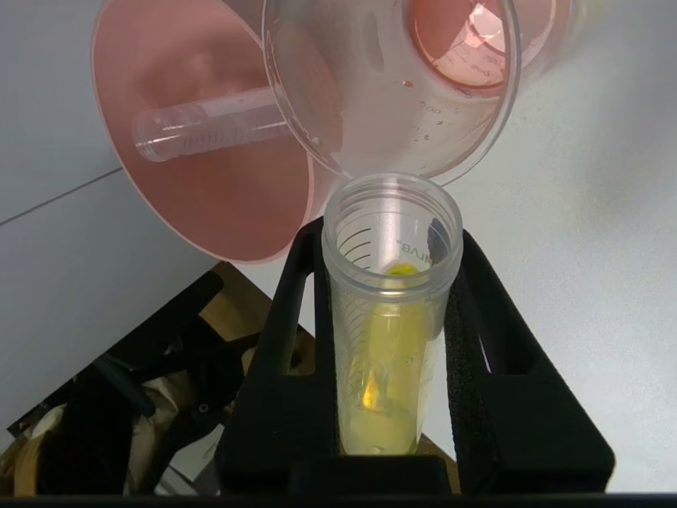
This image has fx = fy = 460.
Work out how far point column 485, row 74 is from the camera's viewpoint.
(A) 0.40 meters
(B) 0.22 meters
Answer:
B
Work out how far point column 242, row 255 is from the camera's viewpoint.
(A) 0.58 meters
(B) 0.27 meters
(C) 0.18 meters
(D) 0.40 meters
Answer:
B
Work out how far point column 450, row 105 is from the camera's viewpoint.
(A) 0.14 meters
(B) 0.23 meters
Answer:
B
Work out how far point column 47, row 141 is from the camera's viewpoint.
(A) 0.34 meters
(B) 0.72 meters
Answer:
A
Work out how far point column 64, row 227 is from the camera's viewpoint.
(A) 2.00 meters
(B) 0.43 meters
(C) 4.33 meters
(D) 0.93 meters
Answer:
B
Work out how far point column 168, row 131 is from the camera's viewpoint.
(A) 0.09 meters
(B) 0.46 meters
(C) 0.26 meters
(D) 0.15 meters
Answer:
C
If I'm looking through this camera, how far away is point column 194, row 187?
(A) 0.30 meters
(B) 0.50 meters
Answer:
A
